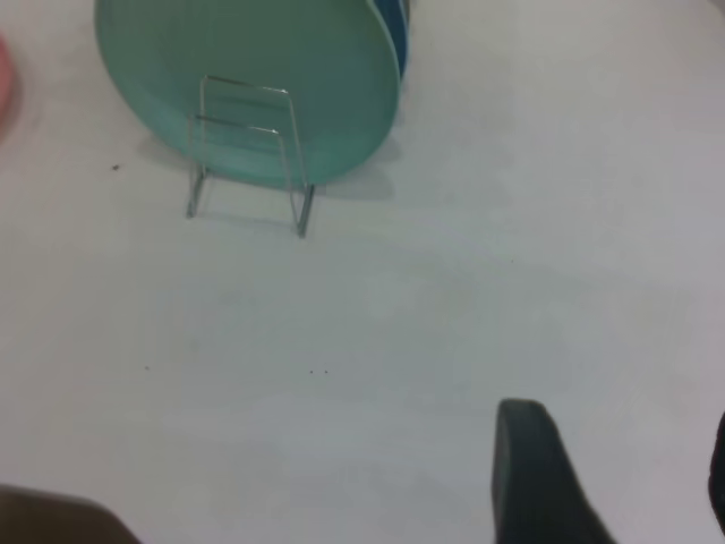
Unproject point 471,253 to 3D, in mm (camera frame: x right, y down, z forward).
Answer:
(86, -18, 512)

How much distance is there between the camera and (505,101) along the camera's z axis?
1.953 ft

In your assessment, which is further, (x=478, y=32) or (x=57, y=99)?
(x=478, y=32)

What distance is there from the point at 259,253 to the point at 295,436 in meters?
0.139

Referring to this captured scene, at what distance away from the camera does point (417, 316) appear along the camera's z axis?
48.1cm

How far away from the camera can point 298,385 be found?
448 mm

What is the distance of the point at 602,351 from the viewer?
478 millimetres

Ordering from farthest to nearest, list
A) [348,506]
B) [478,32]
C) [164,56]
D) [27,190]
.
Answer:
[478,32]
[27,190]
[164,56]
[348,506]

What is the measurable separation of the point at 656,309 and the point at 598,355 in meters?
0.062

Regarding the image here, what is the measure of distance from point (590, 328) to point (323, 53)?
0.856ft

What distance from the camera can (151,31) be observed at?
444 mm

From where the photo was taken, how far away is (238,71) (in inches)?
18.11

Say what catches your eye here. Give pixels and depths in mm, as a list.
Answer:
- plate rack [307,209]: 522 mm

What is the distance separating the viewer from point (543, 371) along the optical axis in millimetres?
467

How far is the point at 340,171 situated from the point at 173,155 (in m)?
0.137

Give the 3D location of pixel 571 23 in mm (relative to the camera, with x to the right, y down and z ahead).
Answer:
(202, -240, 654)

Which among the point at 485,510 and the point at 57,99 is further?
the point at 57,99

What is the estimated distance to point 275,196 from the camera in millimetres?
526
